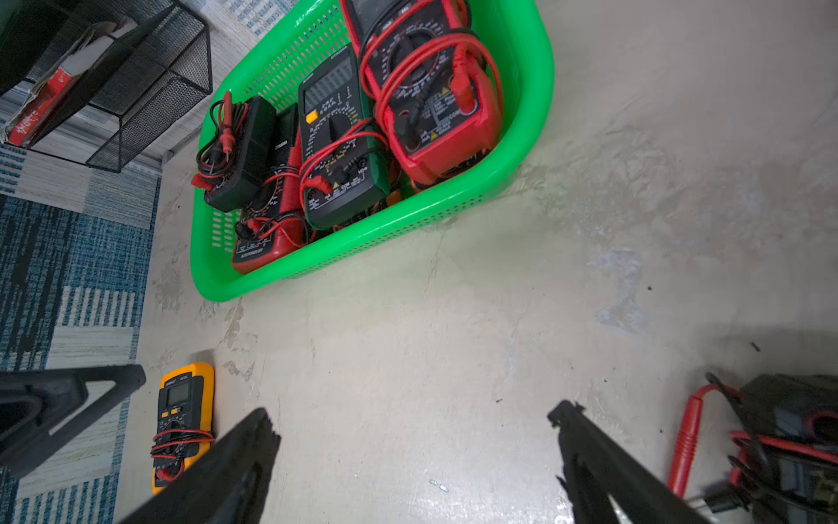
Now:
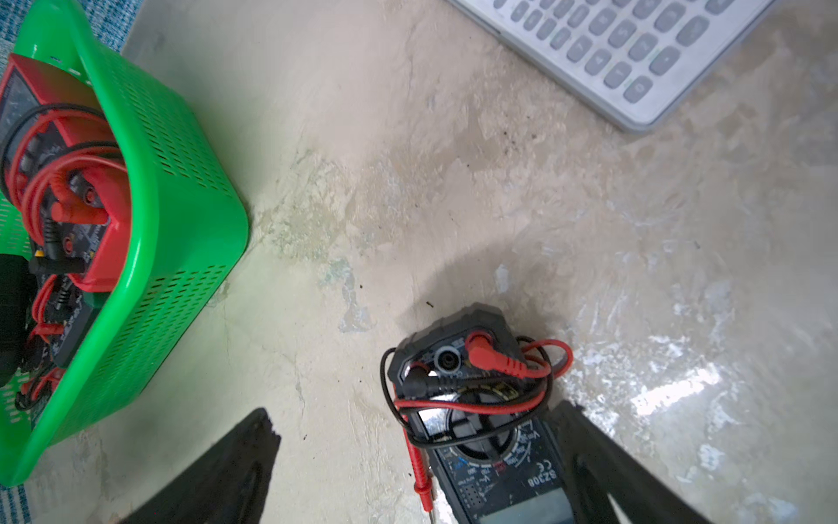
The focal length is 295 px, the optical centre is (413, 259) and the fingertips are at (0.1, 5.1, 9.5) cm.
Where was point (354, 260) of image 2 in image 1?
[650, 258]
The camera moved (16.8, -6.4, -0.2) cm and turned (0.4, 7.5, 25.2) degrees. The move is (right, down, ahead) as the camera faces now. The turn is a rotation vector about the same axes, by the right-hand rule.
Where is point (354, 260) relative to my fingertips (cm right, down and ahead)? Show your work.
In image 1: (650, 258)
Lens distortion: small
With the camera's turn undone = (650, 258) rotated by (-0.4, -7.5, -25.2) degrees = (573, 176)
Shift in x = 573 − 354 = 219 px
Pixels from centre = 573 − 413 = 160 px
Depth = (focal length × move right − pixels from centre × move ahead) / shift = (295 × 16.8 − 160 × (-0.2)) / 219 = (4956 − (-32)) / 219 = 4988 / 219 = 22.8 cm
Right of the camera = (x − centre x) × depth / focal length = (354 − 413) × 22.8 / 295 = -4.6 cm
Down from the camera = (y − centre y) × depth / focal length = (260 − 259) × 22.8 / 295 = 0.1 cm
From the fingertips = (right, down, depth) − fingertips = (-4.6, 0.1, 22.8) − (0.1, 5.1, 9.5) = (-4.7, -5.0, 13.3) cm
Between the fingers? no
